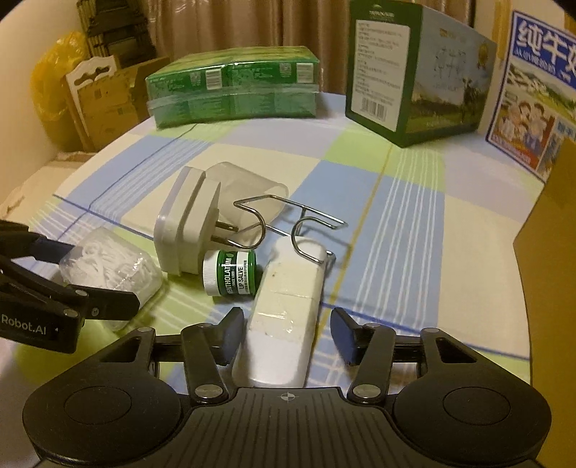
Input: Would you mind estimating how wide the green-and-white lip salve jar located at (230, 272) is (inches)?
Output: 1.3 in.
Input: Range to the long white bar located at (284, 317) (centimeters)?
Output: 15.1 cm.
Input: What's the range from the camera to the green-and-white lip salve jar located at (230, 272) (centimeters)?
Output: 16.4 cm.
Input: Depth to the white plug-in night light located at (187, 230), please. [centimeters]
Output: 14.9 cm.
